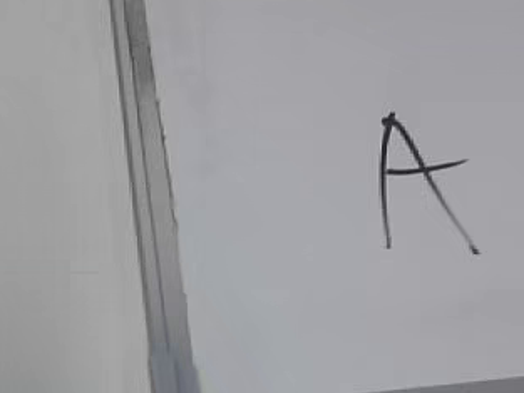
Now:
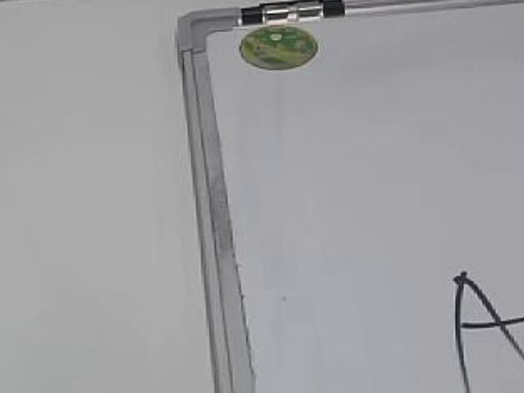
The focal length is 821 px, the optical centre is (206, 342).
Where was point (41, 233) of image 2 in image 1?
out of view
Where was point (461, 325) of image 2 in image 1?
[385, 171]
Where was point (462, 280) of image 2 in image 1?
[390, 121]
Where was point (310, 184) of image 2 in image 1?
[237, 7]
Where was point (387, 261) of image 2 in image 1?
[315, 99]
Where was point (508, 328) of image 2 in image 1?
[431, 175]
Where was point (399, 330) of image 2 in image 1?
[324, 175]
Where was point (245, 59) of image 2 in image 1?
out of view
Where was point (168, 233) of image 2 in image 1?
[83, 60]
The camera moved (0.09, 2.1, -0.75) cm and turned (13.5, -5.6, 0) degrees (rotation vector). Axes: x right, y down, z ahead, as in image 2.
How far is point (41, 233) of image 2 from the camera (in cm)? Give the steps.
Match in image 1: out of view, so can't triangulate
Depth ~ 49.0 cm
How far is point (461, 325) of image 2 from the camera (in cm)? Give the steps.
Match in image 1: (385, 171)
Lens distortion: small
Corrected for the turn = (385, 171) rotated by (-13.5, 5.6, 0) degrees = (467, 365)
Disparity in y = 365 - 325 = 40 px
Pixels from centre = 365 - 342 = 23 px
Depth = (focal length * move down - pixels from centre * move ahead) / disparity = (821 * 2.1 - 23 * (-0.75)) / 40 = (1724.1 - (-17.25)) / 40 = 1741.35 / 40 = 43.5 cm
